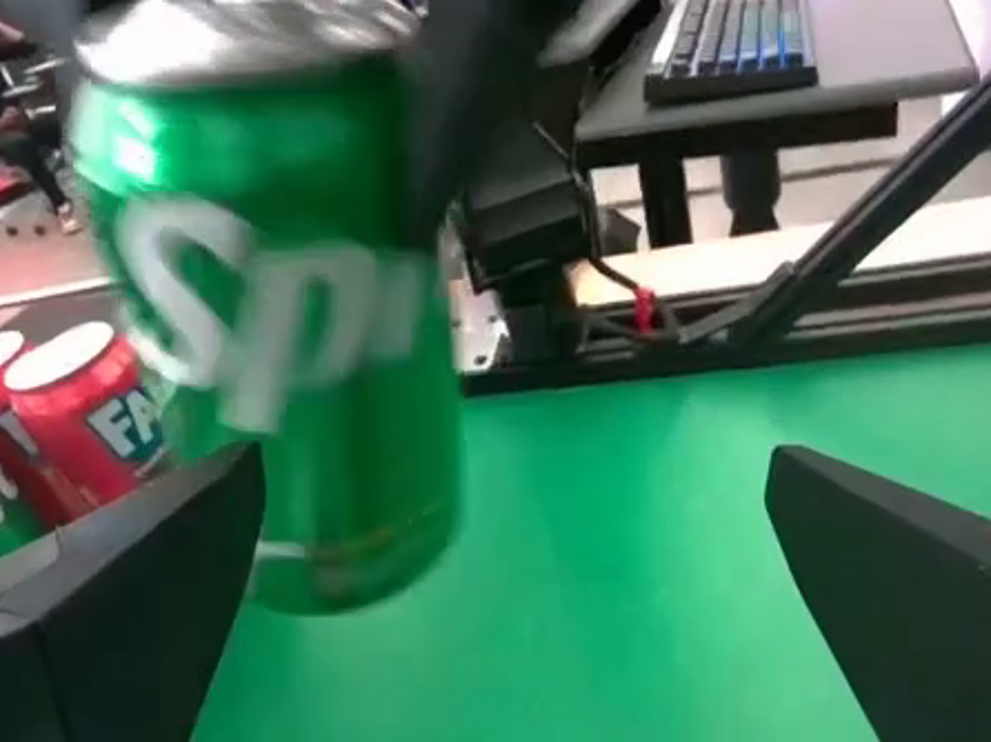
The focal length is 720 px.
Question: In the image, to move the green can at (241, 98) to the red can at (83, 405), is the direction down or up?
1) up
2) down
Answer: 2

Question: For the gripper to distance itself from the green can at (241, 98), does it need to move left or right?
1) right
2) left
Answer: 1

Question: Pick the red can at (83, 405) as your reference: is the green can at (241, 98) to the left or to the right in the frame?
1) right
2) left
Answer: 1

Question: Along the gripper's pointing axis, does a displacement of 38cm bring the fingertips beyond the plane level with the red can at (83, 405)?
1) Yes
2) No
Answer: 1

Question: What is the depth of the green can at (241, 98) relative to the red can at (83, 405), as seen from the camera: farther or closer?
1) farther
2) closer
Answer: 2

